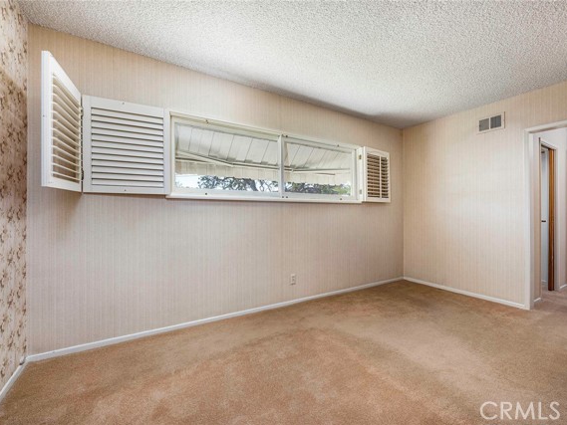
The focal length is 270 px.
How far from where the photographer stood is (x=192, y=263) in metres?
2.65

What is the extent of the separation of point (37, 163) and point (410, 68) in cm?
325

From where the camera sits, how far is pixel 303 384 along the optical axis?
1710 mm

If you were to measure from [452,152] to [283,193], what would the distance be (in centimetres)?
256

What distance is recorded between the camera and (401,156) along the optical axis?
442 centimetres

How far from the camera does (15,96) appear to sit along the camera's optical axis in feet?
6.17

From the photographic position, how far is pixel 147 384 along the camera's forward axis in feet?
5.77

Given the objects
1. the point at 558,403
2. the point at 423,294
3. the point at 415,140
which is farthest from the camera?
the point at 415,140

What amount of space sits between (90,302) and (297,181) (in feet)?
7.72

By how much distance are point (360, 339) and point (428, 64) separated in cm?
259

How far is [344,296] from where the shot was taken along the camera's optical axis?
11.7 ft

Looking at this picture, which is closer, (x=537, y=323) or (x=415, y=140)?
(x=537, y=323)

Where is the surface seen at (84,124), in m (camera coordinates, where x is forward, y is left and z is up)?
(2.21, 1.59, 0.70)

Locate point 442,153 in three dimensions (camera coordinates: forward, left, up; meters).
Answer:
(3.87, -2.35, 0.87)

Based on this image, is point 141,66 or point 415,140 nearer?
point 141,66

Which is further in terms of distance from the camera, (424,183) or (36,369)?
(424,183)

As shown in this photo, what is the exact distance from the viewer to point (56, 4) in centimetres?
189

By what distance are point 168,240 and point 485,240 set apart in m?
3.78

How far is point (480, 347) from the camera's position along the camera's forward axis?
211cm

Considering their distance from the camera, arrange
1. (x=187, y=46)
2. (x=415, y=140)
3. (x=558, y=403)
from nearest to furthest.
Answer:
(x=558, y=403) → (x=187, y=46) → (x=415, y=140)

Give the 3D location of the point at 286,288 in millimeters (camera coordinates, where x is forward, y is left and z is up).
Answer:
(3206, -41, -903)

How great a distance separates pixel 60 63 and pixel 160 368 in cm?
245

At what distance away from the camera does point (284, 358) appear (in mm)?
2027
